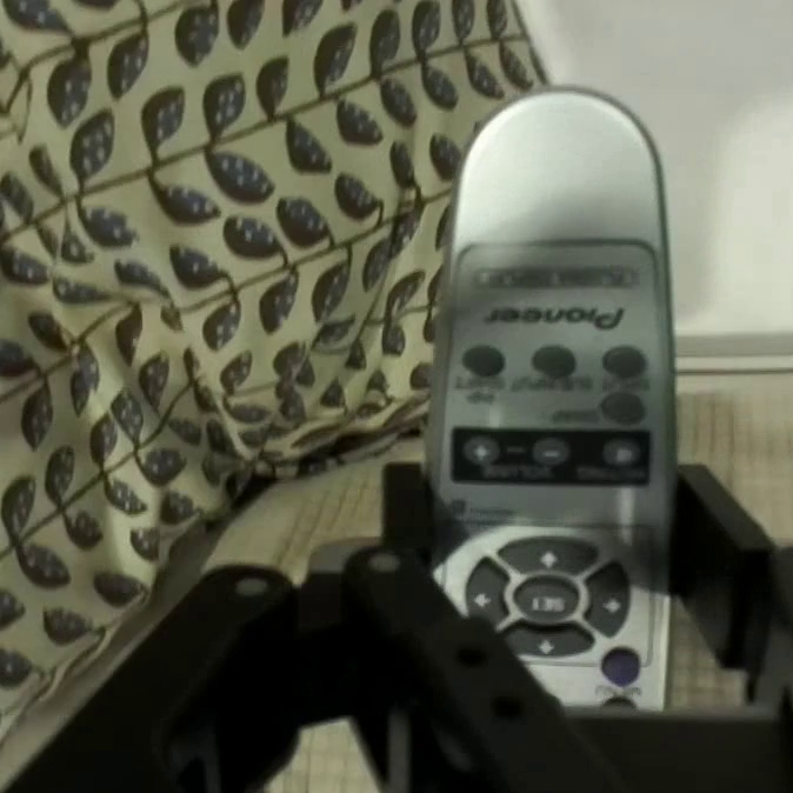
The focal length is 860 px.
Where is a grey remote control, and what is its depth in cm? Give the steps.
Position in the image: (553, 306)
Edges: (431, 393), (674, 402)
Span in the image = √((674 − 431)² + (402 − 393)²) = 243 px
Real span ≈ 4.2 cm
Distance = focal length × real span / span in the image = 860 × 4.2 / 243 = 14.9 cm
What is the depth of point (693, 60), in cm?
33.0
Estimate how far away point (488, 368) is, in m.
0.149
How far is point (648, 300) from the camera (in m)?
0.145
